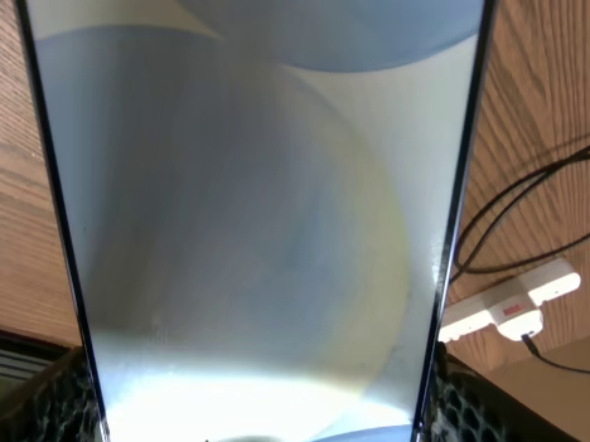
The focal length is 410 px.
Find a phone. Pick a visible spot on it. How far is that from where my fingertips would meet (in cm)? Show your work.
Where the fingertips would meet: at (265, 372), depth ~ 9.5 cm
Phone: at (256, 121), depth ~ 6.8 cm
Forward = object depth - fingertip depth = 6.8 - 9.5 = -2.7 cm
Right of the fingertips ~ -0.1 cm
Down from the fingertips ~ -5.1 cm
Total distance = sqrt(forward**2 + right**2 + down**2) = sqrt((-2.7)**2 + (-0.1)**2 + (-5.1)**2) = 5.8 cm
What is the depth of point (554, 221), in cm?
41.5
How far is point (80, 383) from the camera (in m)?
0.083
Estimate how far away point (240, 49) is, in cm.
6.3
